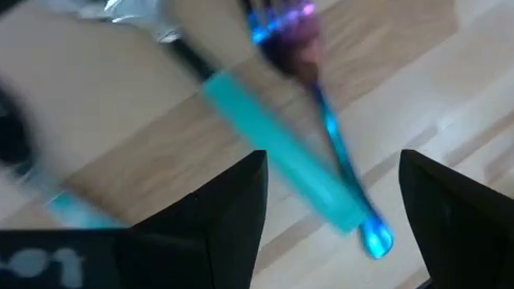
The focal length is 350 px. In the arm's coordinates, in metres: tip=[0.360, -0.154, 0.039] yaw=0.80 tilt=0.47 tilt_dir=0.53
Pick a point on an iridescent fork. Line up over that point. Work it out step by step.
Iridescent fork: at (304, 71)
Spot straight below the gripper: (282, 107)
Error right in the picture ≈ 0.009 m
Error up in the picture ≈ 0.015 m
Picture right, in the arm's axes = (cos(yaw), sin(yaw)) = (cos(0.80), sin(0.80)) = (0.697, 0.717)
Picture up, in the arm's axes = (-sin(yaw), cos(yaw)) = (-0.717, 0.697)
Move = error right · picture right + error up · picture up = 0.009 · (0.697, 0.717) + 0.015 · (-0.717, 0.697) = (-0.004, 0.017) m
Target = tip + move = (0.360, -0.154) + (-0.004, 0.017) = (0.356, -0.137) m
Distance to move = √((-0.004)² + 0.017²) = 0.017 m
Lined up before the move (within 0.02 m)? 0.017 < 0.02, so yes
